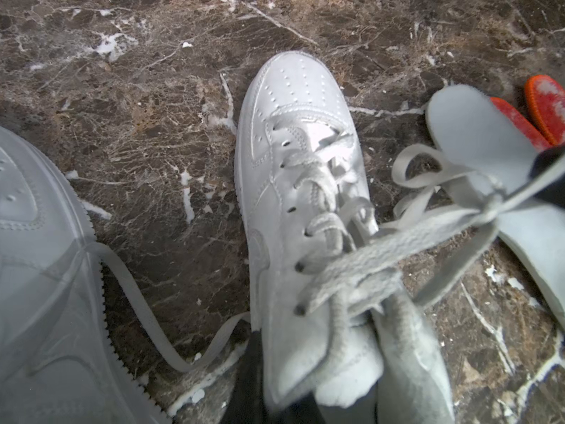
Question: Estimate the camera's range to point (88,260).
A) 118 cm B) 57 cm C) 27 cm D) 13 cm
Answer: D

Question: Could you check if point (386,107) is closer to the camera than 40 cm?
A) Yes B) No
Answer: A

Question: Need depth of point (487,21) from the camera.
A) 65 cm B) 134 cm C) 15 cm D) 31 cm
Answer: D

Question: Tell me the distance between point (412,131) and point (7,257).
A) 30 cm B) 56 cm
Answer: A

